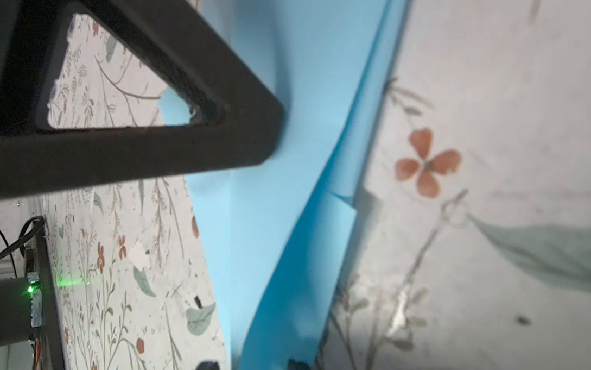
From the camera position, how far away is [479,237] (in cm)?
7.0

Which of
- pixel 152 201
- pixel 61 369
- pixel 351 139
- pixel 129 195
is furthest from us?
pixel 61 369

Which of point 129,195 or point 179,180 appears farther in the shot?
point 129,195

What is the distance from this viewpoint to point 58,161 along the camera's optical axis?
0.062m

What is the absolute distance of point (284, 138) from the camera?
0.311ft

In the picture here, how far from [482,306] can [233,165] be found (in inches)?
2.22

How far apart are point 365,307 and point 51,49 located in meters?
0.101

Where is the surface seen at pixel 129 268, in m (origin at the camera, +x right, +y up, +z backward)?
(-0.094, -0.044, -0.197)

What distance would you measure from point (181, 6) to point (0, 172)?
4.5 cm

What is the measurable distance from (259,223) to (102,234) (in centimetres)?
18.3

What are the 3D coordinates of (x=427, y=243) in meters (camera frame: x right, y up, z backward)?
(0.026, -0.011, -0.076)

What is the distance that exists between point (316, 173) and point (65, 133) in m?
0.055

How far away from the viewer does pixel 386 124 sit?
8.3 centimetres

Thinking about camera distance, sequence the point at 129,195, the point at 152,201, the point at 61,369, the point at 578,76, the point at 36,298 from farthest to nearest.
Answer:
the point at 36,298, the point at 61,369, the point at 129,195, the point at 152,201, the point at 578,76

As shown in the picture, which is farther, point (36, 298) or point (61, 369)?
point (36, 298)

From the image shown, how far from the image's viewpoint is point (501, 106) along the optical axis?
2.65 inches

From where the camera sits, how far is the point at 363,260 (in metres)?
0.087

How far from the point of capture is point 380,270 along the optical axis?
84 millimetres

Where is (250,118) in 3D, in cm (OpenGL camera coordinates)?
(-1.1, 1.5, -8.6)

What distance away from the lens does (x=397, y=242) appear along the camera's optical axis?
8.1 cm

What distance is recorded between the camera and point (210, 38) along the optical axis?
0.251 ft

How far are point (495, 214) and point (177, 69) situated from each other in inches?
2.73
